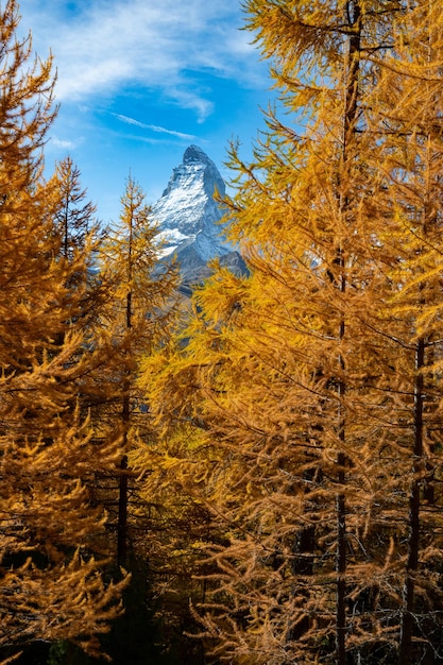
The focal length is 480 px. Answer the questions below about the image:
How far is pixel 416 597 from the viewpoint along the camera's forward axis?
27.8 ft

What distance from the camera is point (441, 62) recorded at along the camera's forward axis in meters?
3.21

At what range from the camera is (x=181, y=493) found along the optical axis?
9453mm

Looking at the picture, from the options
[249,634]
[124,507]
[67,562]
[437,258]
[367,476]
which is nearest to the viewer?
[437,258]

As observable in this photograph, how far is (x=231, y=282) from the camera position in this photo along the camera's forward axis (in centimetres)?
750

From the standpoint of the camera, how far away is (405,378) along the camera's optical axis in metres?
4.23

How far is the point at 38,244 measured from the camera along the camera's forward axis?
650cm

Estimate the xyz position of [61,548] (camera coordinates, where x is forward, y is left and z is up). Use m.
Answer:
(8.92, 2.97, -4.00)

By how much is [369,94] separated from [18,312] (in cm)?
471

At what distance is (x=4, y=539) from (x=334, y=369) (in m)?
4.20

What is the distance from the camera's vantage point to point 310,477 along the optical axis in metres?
6.96

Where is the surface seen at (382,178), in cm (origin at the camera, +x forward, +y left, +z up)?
(487, -163, 155)

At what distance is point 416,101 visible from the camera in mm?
4672

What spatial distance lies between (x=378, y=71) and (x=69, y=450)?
678cm

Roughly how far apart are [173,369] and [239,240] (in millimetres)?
2341

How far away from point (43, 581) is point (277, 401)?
3278mm

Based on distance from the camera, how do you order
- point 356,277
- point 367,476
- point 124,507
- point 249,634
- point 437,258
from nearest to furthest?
point 437,258 → point 367,476 → point 356,277 → point 249,634 → point 124,507

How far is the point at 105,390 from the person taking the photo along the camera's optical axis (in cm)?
702

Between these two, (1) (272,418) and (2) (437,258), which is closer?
(2) (437,258)

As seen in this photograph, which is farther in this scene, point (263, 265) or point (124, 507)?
point (124, 507)

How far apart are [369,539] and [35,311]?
554 centimetres

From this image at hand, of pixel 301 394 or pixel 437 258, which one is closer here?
pixel 437 258

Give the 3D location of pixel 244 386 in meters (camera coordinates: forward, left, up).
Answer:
(6.89, -0.33, -0.77)
